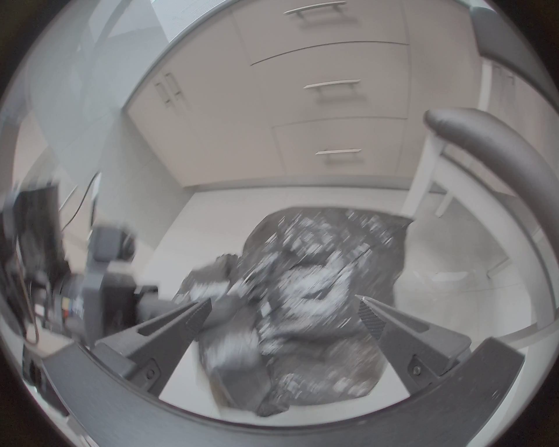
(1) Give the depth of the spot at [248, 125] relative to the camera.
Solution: Roughly 19.8in.
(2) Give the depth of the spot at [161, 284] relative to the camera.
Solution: Roughly 24.2in.
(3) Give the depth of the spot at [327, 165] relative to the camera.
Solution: Roughly 21.9in.
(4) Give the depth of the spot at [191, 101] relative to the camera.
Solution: Roughly 17.5in.
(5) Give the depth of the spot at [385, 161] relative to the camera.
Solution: Roughly 18.0in.
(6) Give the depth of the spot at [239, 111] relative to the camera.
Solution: Roughly 18.0in.
